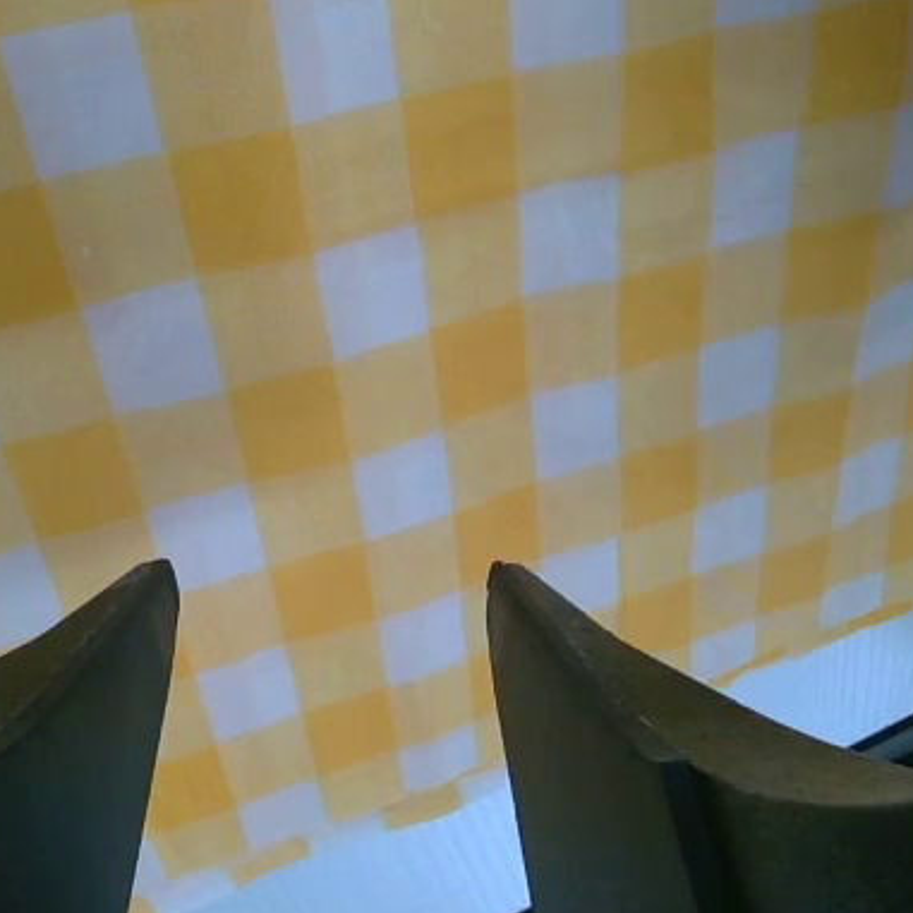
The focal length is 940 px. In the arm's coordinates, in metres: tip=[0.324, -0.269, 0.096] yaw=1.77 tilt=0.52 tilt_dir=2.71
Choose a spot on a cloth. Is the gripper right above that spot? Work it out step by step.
Cloth: pixel (336, 248)
Going straight down, the gripper lands at: (228, 408)
Offset right in the picture ≈ 0.025 m
Offset up in the picture ≈ 0.035 m
Picture right, in the arm's axes = (cos(yaw), sin(yaw)) = (cos(1.77), sin(1.77)) = (-0.198, 0.980)
Picture up, in the arm's axes = (-sin(yaw), cos(yaw)) = (-0.980, -0.198)
Move = offset right × picture right + offset up × picture up = 0.025 × (-0.198, 0.980) + 0.035 × (-0.980, -0.198) = (-0.039, 0.018) m
New position = tip + move = (0.324, -0.269) + (-0.039, 0.018) = (0.285, -0.251) m
Distance to move = √((-0.039)² + 0.018²) = 0.043 m
Lined up (within 0.02 m)? 0.043 ≥ 0.02, so no
